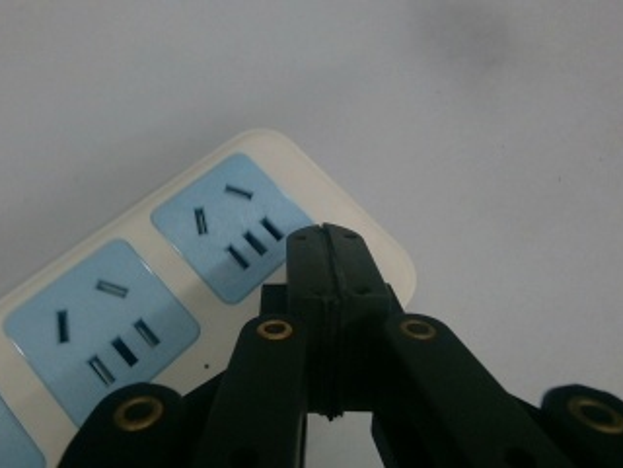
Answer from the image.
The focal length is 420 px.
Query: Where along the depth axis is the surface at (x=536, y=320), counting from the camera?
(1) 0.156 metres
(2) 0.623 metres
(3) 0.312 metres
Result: (1)
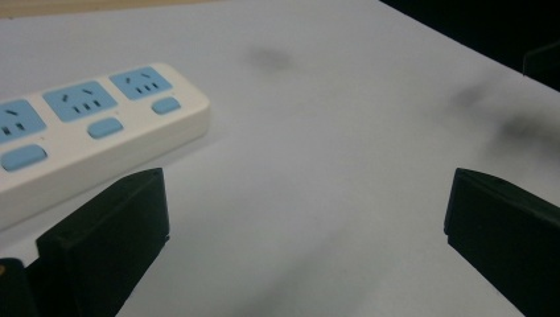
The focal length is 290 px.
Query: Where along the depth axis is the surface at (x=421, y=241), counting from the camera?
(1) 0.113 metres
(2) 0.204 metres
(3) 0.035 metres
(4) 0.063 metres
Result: (2)
